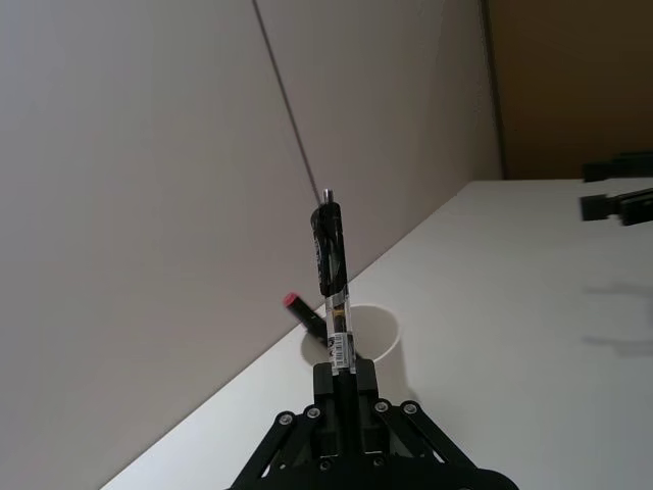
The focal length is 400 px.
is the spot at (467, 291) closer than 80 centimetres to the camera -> yep
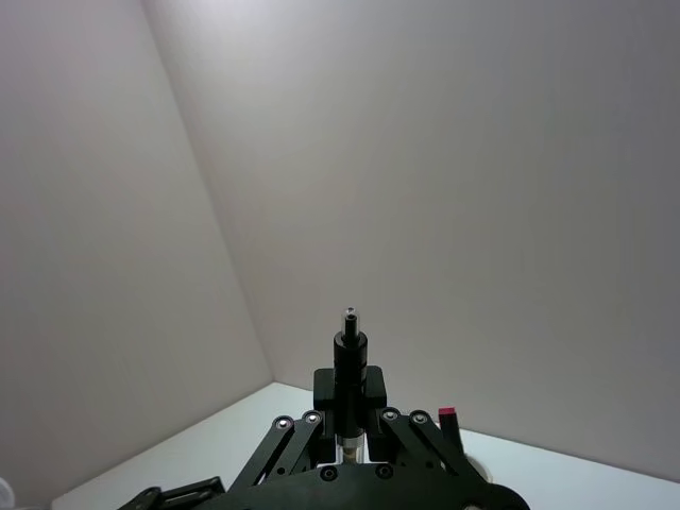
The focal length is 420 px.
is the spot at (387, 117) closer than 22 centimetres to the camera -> nope
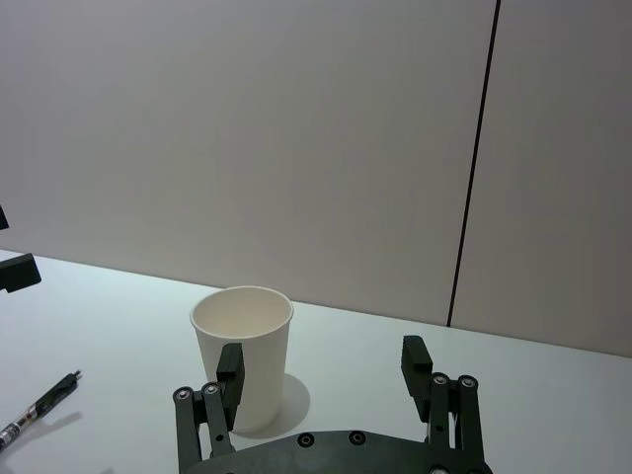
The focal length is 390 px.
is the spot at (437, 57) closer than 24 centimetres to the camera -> nope
